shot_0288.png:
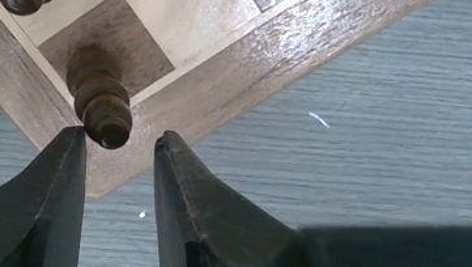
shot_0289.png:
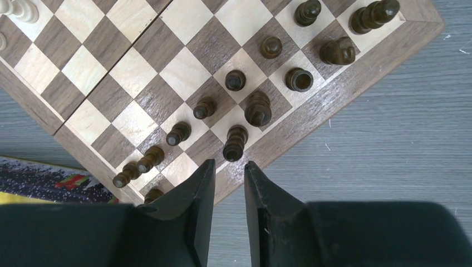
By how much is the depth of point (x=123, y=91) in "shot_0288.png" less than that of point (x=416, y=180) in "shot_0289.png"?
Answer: 5.8cm
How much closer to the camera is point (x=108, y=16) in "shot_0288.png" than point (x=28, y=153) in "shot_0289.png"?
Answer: 9.0cm
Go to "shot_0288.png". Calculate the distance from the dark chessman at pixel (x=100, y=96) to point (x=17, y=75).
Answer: 3.4cm
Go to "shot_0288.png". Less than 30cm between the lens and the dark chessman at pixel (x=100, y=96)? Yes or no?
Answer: Yes
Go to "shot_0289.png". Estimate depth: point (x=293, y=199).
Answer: 8.6cm
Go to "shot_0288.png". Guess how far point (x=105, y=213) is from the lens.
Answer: 22.2cm
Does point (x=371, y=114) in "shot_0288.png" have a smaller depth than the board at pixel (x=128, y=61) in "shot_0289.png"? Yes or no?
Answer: No
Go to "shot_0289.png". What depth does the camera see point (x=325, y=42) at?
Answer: 17.1cm
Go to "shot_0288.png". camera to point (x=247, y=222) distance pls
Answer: 8.7cm
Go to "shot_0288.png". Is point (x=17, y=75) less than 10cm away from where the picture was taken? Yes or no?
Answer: No
